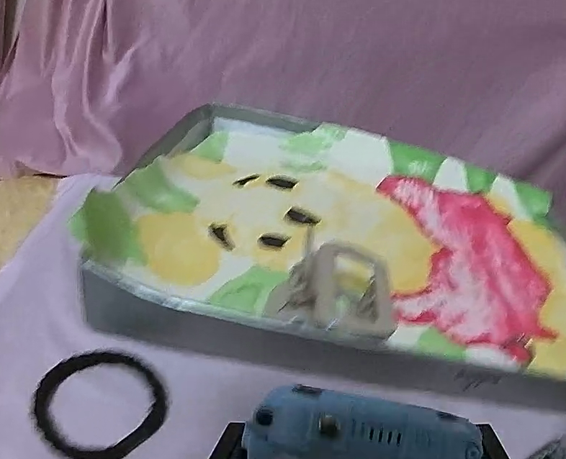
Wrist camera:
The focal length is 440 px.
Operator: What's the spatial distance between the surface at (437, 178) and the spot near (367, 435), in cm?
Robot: 33.8
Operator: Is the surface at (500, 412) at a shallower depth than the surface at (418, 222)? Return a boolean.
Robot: true
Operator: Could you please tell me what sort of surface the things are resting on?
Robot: They are resting on a surface covered with pale, lavender-white cloth.
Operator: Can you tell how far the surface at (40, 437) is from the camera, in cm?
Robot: 13.9
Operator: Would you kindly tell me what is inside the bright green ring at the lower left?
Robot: The ring is actually black, and only cloth shows inside it.
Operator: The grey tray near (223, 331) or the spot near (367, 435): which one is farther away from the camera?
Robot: grey tray
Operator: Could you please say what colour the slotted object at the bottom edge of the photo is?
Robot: The slotted object at the bottom edge is blue.
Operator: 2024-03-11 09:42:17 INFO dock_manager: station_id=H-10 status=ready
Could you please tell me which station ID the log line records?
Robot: The log line records the station ID as H-10.
